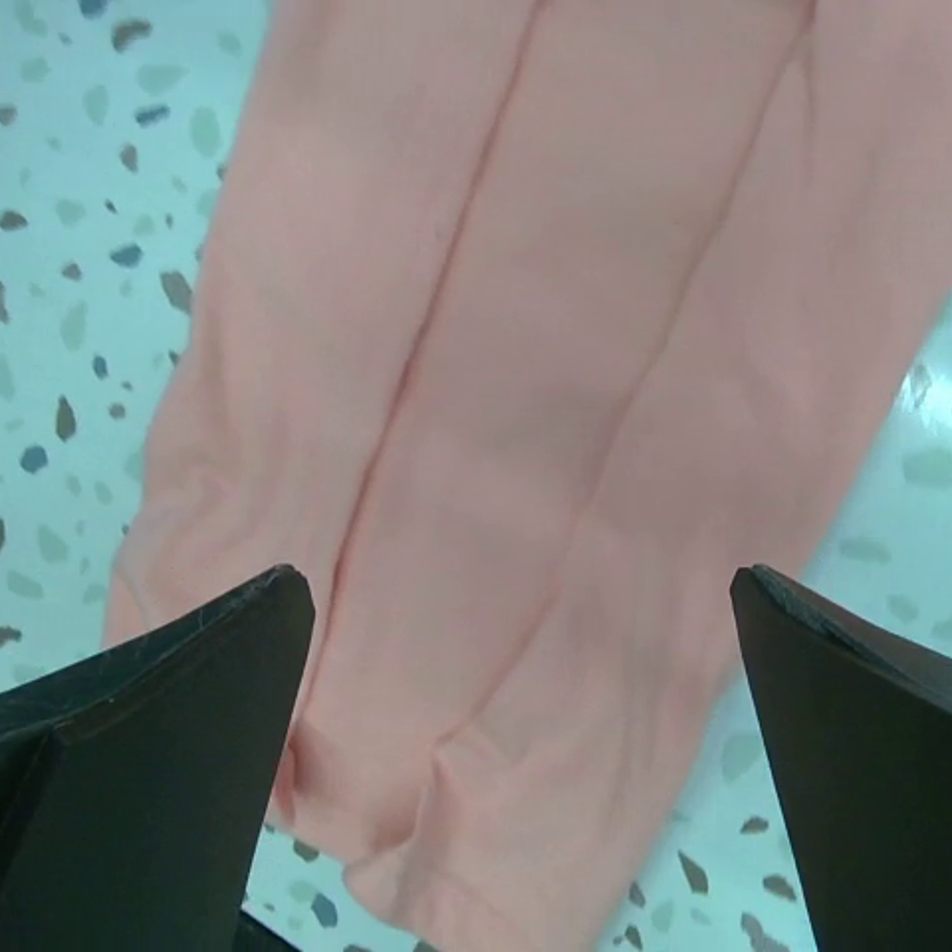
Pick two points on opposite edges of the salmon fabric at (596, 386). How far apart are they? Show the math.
Real span ≈ 26.3 cm
Edge pixels: (223, 194), (834, 510)
Span in pixels = sqrt((834 - 223)^2 + (510 - 194)^2) = 688 px
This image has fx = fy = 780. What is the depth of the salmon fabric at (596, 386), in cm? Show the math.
Distance from the camera = focal length * real span / span in pixels = 780 * 26.3 / 688 = 29.8 cm
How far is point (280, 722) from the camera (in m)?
0.132
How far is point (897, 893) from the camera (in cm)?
8.4
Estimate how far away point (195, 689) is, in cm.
9.8
